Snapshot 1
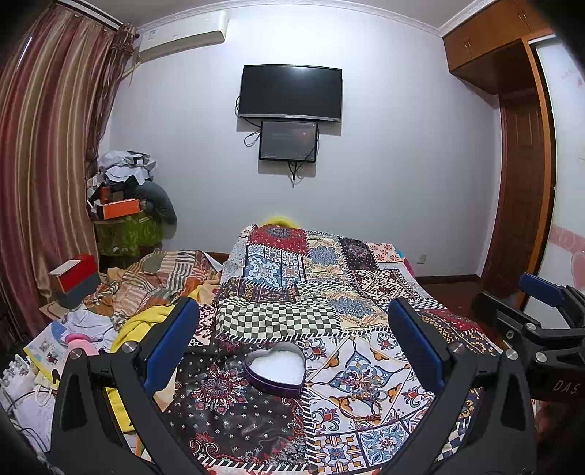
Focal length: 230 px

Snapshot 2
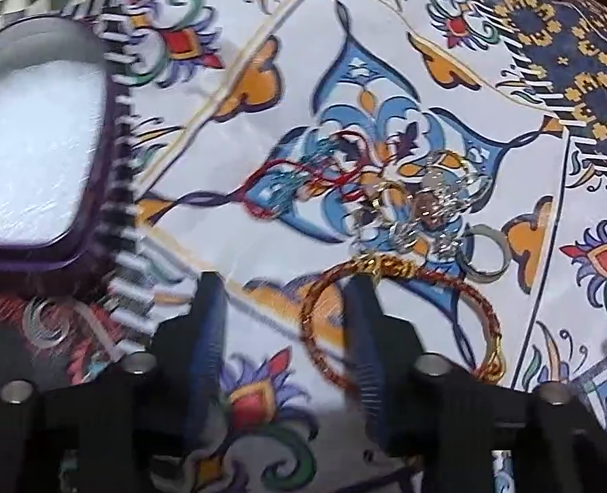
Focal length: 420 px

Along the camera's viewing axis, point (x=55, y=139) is 11.1 cm out.
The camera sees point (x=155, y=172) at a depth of 14.0 cm.
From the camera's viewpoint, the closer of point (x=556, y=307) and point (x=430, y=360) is point (x=430, y=360).
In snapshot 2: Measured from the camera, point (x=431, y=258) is 14.5 cm away.
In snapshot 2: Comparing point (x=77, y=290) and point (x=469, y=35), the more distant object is point (x=469, y=35).
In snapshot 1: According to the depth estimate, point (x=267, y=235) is 91.7 cm from the camera.
